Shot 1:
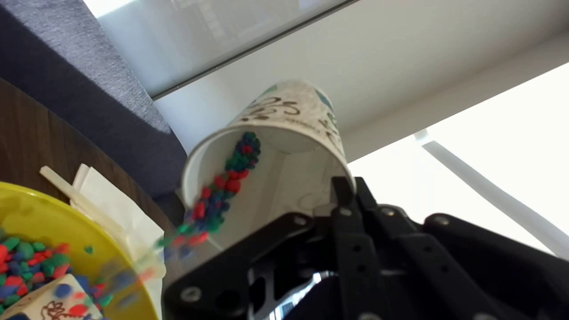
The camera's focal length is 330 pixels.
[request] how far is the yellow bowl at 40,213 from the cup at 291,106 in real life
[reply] 5.4 in
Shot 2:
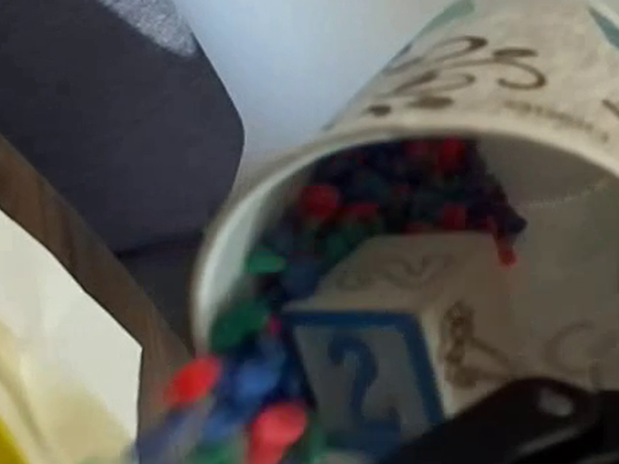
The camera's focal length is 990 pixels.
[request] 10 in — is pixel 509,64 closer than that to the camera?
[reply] Yes
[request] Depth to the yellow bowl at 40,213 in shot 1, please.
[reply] 6.5 in
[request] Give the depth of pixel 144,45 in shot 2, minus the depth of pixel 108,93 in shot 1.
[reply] 8.6 in
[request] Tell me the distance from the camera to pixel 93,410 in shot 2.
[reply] 14.2 in
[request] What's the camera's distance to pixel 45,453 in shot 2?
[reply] 13.2 in
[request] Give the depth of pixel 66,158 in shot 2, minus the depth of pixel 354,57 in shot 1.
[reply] -10.6 in
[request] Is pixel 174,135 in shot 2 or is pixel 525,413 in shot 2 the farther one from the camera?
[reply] Pixel 174,135 in shot 2
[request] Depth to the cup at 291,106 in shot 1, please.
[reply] 6.3 in
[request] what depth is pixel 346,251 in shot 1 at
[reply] 3.8 in
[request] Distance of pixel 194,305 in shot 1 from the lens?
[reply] 3.2 in
